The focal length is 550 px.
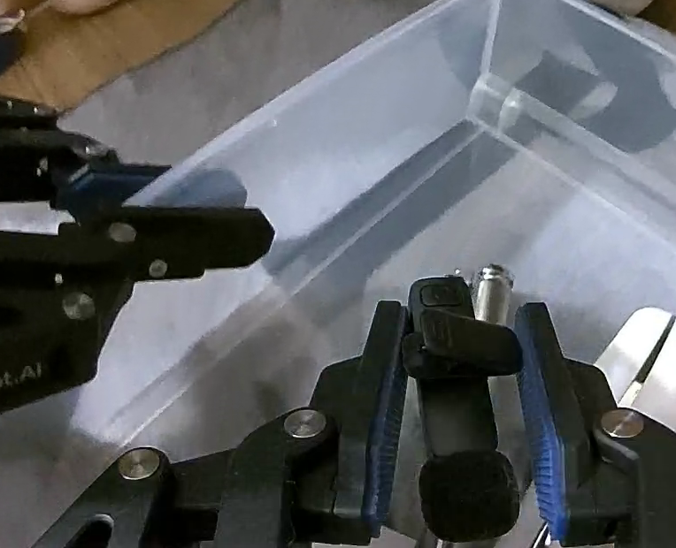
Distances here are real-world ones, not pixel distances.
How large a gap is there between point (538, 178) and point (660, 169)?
54 mm

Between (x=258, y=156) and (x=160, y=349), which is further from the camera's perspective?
(x=160, y=349)

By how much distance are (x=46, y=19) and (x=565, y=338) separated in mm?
406

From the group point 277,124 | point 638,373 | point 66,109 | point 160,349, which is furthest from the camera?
point 66,109

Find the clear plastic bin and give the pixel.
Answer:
(383, 96)

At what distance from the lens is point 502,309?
0.17 m

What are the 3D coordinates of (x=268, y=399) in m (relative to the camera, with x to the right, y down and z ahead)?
(-0.025, 0.043, 0.184)

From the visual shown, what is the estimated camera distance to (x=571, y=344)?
183 millimetres

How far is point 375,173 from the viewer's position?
0.732ft

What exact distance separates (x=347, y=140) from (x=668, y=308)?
140 mm

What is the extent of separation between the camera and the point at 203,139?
0.819 feet

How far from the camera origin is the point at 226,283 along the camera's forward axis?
0.21m

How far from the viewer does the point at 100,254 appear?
0.366ft

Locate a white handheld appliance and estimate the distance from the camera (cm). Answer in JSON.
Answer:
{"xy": [649, 363], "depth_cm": 13.6}

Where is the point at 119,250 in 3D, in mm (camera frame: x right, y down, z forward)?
(-49, -4, 116)

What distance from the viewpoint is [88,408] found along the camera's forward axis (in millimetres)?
186

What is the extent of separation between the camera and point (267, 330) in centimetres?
19.8

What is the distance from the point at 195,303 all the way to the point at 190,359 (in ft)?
0.07

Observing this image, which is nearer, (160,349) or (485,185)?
(160,349)
